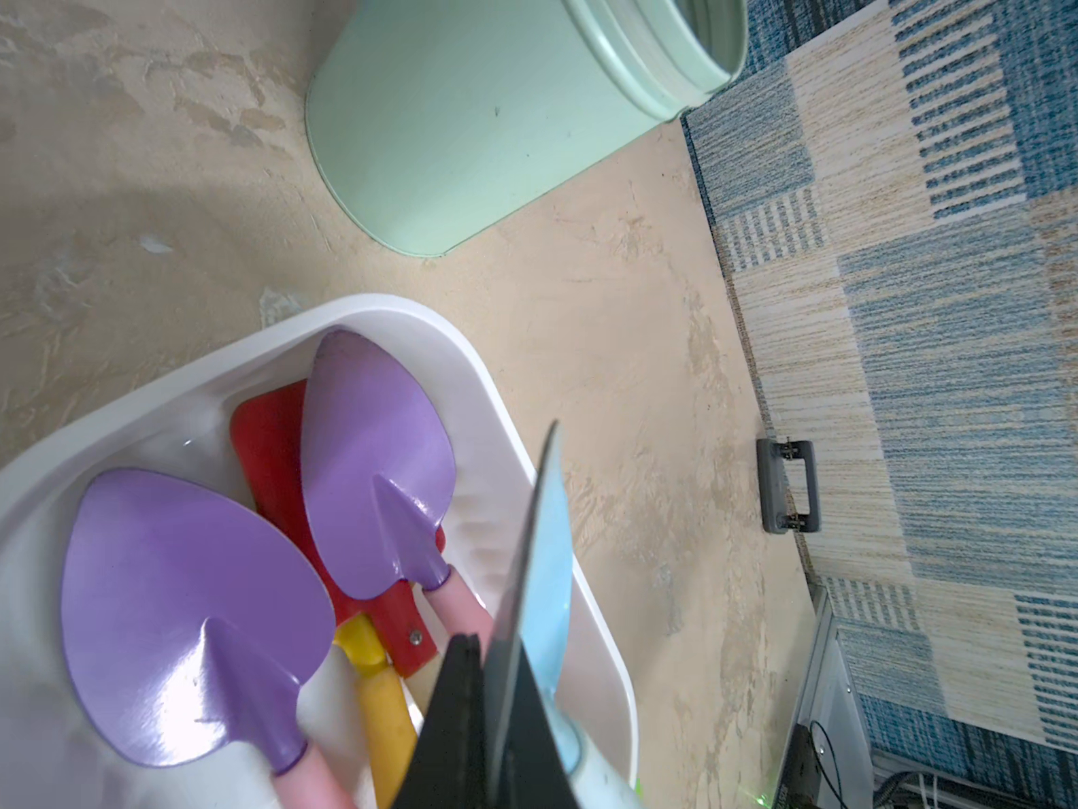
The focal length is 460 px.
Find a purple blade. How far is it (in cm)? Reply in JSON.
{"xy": [198, 619], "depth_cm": 14.7}
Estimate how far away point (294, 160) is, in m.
0.212
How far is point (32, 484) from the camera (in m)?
0.094
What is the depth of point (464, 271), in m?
0.275
